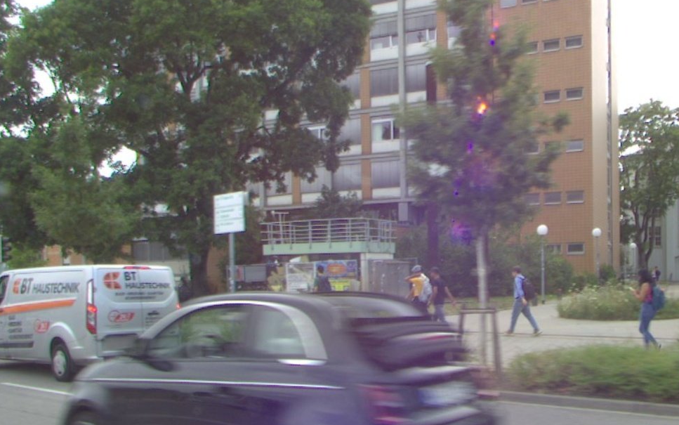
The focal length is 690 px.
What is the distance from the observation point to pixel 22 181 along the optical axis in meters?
32.5

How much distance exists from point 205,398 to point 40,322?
9452mm

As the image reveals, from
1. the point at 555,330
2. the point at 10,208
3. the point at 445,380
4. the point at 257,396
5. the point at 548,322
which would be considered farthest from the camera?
the point at 10,208

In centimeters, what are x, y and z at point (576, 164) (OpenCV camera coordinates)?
(1727, -342, 4908)

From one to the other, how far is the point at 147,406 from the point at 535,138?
7232 mm

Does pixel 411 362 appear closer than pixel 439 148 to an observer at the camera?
Yes

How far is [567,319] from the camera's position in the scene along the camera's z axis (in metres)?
20.3

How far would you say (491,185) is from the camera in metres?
10.3

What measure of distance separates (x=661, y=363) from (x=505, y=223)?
2895 mm

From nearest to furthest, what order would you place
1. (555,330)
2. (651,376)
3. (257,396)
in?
(257,396)
(651,376)
(555,330)

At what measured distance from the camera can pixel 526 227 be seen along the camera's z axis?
9846 millimetres

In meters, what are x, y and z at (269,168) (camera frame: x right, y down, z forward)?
(-4.03, -2.50, 43.04)

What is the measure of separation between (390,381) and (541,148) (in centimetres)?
798

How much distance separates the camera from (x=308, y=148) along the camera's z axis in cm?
3650

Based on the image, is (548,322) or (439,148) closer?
(439,148)

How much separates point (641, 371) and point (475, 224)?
3.36 metres

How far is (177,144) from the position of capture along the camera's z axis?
121 ft

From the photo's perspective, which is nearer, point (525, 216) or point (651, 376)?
point (651, 376)

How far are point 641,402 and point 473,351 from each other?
5516 mm

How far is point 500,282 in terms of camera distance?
3377 centimetres

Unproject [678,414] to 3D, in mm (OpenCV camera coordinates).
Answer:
(4059, 2303, 7646)

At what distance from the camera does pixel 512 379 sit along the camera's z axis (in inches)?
174

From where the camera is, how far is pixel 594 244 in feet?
158
